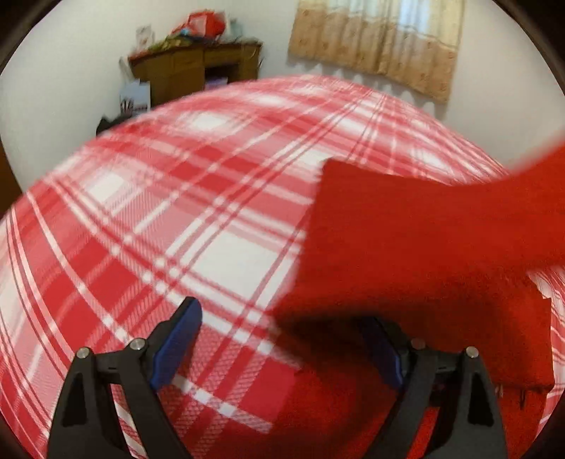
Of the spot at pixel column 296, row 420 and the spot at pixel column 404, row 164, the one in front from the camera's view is the spot at pixel column 296, row 420.
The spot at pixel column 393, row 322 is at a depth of 83 mm.
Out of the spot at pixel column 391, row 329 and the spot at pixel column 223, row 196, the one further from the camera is the spot at pixel column 223, row 196.
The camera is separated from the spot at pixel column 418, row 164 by 265 mm.
